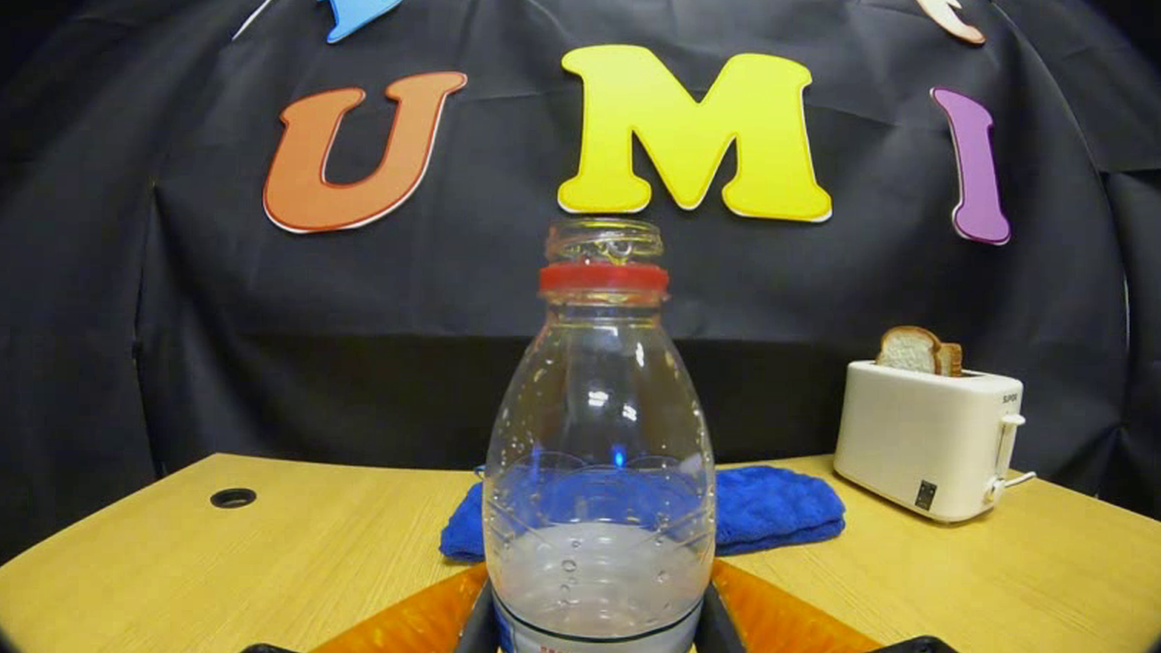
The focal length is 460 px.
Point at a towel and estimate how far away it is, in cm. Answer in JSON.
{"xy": [779, 503], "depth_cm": 34.1}
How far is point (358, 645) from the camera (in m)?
0.082
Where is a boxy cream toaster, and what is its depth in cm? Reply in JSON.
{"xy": [925, 422], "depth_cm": 35.2}
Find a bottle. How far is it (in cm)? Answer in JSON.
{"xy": [601, 450], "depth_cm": 9.5}
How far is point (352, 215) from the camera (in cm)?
47.5
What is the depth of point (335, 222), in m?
0.474
